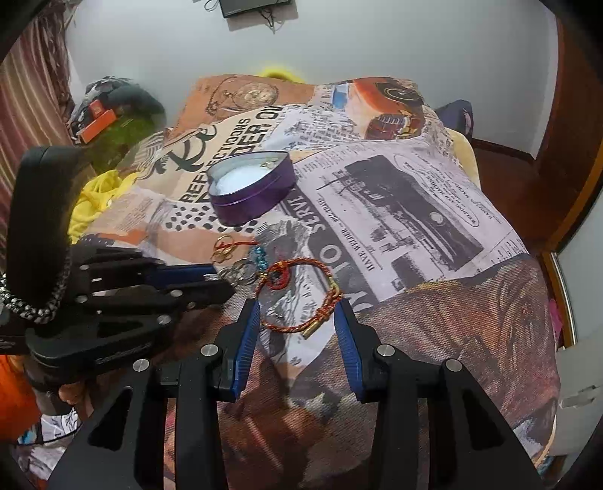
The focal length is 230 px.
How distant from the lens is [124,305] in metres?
0.101

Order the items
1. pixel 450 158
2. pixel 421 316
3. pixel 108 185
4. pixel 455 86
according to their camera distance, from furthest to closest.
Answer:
pixel 455 86 > pixel 108 185 > pixel 450 158 > pixel 421 316

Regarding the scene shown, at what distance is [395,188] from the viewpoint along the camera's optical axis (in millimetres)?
212

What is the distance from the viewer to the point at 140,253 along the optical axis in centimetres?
16.0

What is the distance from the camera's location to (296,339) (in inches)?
5.44

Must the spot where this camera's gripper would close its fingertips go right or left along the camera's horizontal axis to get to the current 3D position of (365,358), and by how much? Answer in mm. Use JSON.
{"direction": "right", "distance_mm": 24}

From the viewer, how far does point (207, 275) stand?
0.173 meters

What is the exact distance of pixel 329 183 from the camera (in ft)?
0.790

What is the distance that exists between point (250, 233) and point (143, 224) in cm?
13.4

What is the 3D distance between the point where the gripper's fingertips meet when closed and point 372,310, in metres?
0.049

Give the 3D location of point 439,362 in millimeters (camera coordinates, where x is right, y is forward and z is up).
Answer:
(85, 105, -66)

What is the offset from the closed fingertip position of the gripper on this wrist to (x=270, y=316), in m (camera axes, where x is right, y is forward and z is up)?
(-0.017, 0.026, -0.009)

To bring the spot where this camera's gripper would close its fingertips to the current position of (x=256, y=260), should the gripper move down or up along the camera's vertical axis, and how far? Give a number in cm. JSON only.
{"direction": "up", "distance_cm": 2.7}

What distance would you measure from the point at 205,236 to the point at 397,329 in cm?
19.0

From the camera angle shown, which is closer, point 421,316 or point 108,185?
point 421,316

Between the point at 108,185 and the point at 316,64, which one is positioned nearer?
the point at 108,185

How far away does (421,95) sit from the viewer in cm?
51.8

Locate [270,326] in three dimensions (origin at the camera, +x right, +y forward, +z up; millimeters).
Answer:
(-16, 148, -51)

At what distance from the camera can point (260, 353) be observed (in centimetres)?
13.6

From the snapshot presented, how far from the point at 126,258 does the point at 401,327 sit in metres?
0.203

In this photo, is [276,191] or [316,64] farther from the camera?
[316,64]

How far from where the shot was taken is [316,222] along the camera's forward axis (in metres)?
0.199

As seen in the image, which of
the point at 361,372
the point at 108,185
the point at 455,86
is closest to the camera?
the point at 361,372

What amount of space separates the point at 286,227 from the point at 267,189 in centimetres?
4.7

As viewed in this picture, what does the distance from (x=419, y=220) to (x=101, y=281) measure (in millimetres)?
254

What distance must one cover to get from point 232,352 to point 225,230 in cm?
16.7

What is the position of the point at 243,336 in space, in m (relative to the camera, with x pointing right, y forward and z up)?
(-0.019, 0.083, -0.033)
